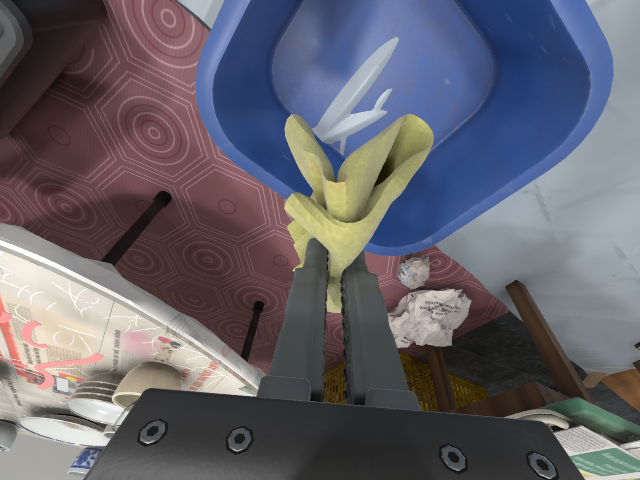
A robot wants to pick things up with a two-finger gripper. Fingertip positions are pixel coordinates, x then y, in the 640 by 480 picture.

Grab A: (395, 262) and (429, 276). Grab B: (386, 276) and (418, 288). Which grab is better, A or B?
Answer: A

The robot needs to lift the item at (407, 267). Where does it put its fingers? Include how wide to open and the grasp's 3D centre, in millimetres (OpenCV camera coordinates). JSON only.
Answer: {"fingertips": [[394, 274], [433, 266]], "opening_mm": 85, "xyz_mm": [204, 67, 639]}

